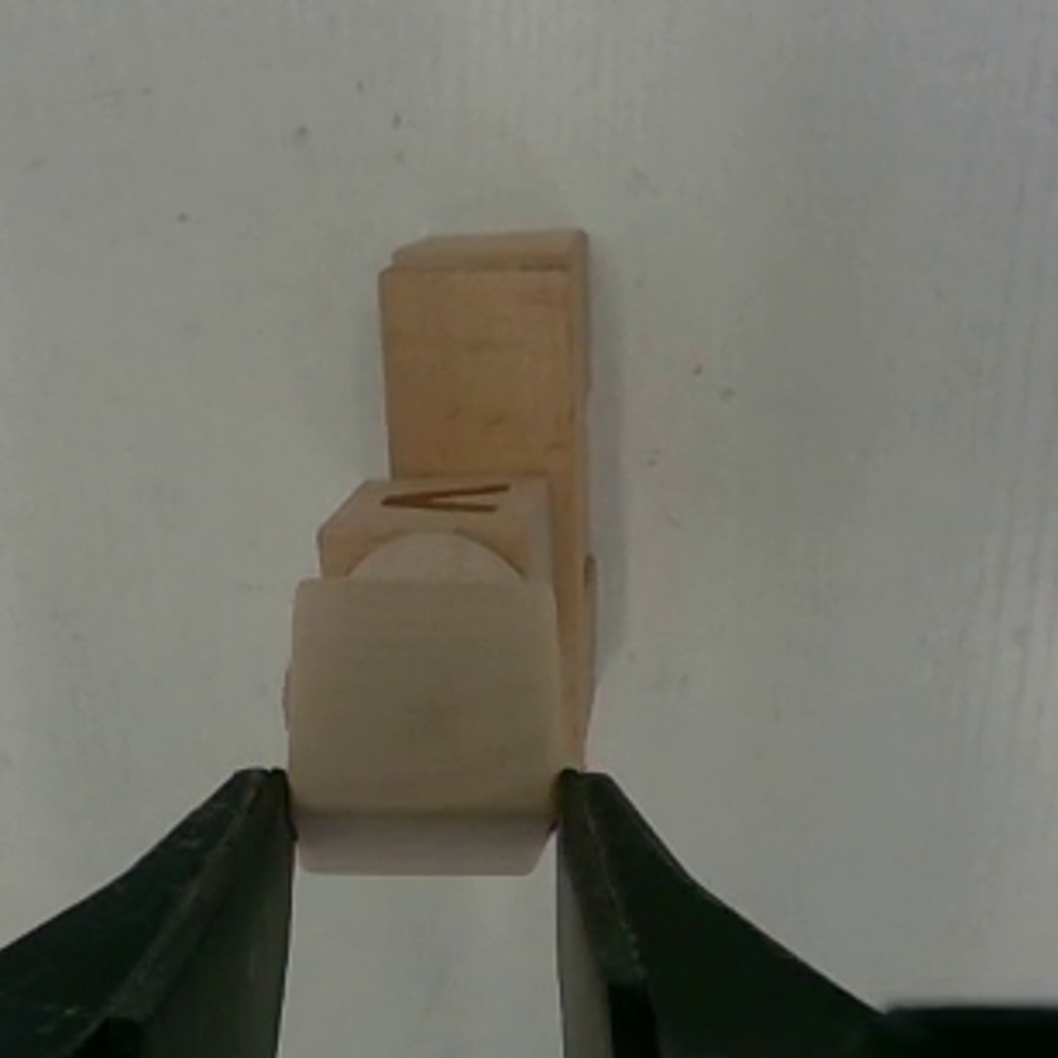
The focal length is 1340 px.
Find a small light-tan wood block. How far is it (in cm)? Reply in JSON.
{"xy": [482, 310], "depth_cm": 20.2}
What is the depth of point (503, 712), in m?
0.152
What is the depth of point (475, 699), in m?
0.152
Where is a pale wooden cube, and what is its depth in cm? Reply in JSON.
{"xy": [420, 681], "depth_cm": 15.3}
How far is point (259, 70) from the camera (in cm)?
23.4
